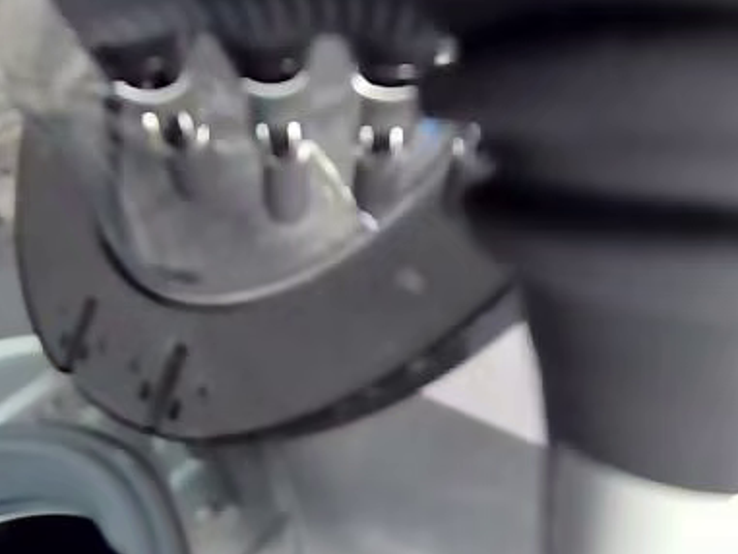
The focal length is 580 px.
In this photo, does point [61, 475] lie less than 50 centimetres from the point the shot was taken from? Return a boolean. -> True
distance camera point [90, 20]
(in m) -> 0.101
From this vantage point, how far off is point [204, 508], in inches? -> 11.0
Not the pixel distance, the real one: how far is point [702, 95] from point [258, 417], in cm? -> 23.7
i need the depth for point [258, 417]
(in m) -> 0.258
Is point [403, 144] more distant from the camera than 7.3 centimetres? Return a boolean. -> True
